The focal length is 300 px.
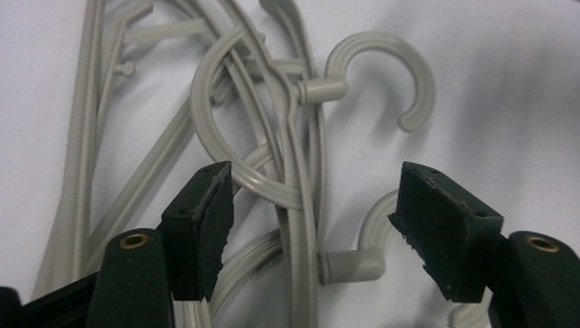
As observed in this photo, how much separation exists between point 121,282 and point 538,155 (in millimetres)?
235

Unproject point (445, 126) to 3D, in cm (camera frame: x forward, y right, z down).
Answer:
(19.4, 10.2, -2.5)

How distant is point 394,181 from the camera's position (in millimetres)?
171

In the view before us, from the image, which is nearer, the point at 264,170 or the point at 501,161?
the point at 264,170

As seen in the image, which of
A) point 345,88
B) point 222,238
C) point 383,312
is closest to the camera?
point 222,238

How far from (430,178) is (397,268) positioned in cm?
7.8

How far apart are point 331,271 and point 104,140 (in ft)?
0.466

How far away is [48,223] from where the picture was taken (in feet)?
0.465

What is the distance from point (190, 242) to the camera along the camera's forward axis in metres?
0.070

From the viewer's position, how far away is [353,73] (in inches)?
8.26

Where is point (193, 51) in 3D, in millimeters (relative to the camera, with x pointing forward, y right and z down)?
(207, -67, -79)

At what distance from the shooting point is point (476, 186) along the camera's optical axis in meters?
0.174

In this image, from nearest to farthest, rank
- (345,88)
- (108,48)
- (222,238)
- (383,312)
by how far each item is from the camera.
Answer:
(222,238) → (383,312) → (345,88) → (108,48)

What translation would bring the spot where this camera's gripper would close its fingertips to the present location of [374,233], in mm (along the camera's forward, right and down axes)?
(18, 28, 23)

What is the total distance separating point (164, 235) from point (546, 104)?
0.262 meters

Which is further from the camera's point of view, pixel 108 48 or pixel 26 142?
pixel 108 48

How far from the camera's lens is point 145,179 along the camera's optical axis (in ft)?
0.510

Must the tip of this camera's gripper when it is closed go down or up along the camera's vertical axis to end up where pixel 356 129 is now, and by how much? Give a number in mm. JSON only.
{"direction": "up", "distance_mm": 29}

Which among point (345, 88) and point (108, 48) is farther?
point (108, 48)

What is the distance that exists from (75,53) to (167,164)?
0.111m

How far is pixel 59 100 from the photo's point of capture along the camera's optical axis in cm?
17.7

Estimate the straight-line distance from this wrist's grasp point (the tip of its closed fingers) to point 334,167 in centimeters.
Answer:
6.1

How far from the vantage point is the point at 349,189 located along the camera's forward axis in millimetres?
165

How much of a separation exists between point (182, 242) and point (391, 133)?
15.3 cm

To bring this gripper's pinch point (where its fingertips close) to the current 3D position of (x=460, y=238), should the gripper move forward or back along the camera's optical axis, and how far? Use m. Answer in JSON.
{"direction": "back", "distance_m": 0.042}

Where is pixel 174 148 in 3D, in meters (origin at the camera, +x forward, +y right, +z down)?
(0.167, -0.065, -0.009)

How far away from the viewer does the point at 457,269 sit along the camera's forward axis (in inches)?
2.86
